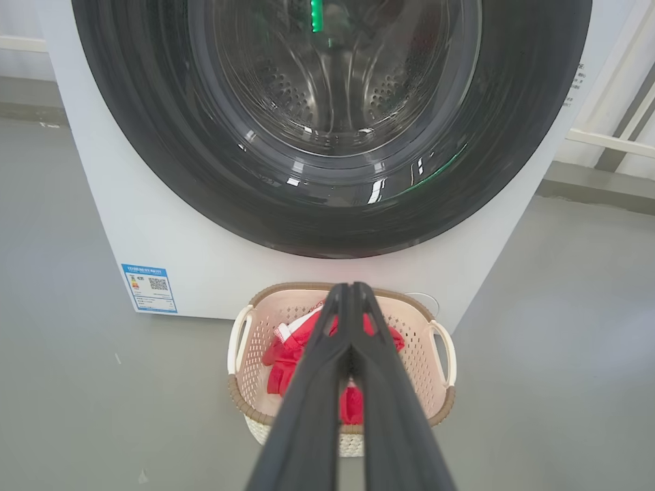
- Would the point at <15, 58> be farther from the viewpoint than the point at <270, 281>? Answer yes or no.
- yes
- between the point at <621, 109> and the point at <135, 250> which is further from camera
- The more distant is the point at <621, 109>.
- Would you say the point at <6, 329> or the point at <41, 396> is farther from the camera?
- Farther: the point at <6, 329>
- Distance from the point at <6, 329> to the point at <41, 396>? Roughly is fine.
- Roughly 17 centimeters.
- What's the camera's distance to the point at <242, 341>? Roughly is fine.
- I'd estimate 47 centimeters.
- Give an estimate of the distance between the point at <270, 281> and the point at <621, 109>. Roughly is fine.
- The distance is about 164 centimeters.
